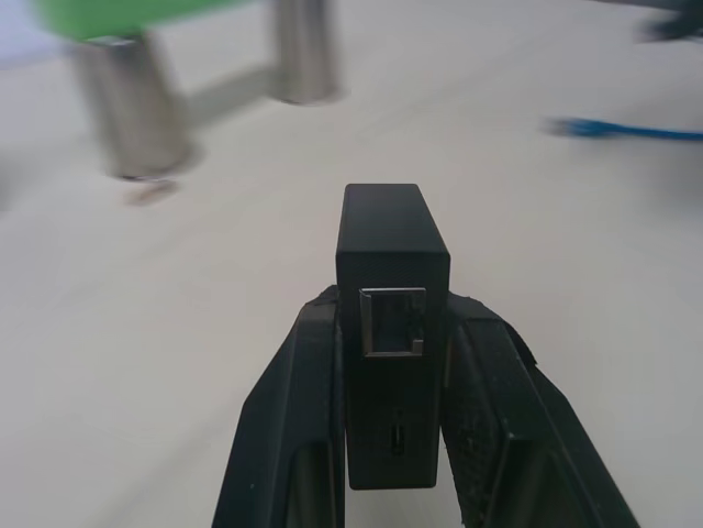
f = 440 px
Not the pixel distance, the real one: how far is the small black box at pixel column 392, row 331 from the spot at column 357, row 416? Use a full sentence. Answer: A string stretched from the small black box at pixel column 392, row 331 to the spot at column 357, row 416 would measure 1.9 cm.
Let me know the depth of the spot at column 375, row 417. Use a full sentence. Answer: Measured from the camera, the spot at column 375, row 417 is 8.2 cm away.
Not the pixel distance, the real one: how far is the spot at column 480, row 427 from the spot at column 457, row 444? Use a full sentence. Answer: Measured point to point, the spot at column 480, row 427 and the spot at column 457, row 444 are 1.2 cm apart.
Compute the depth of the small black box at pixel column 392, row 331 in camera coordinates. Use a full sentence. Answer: The distance from the camera to the small black box at pixel column 392, row 331 is 7.6 cm.
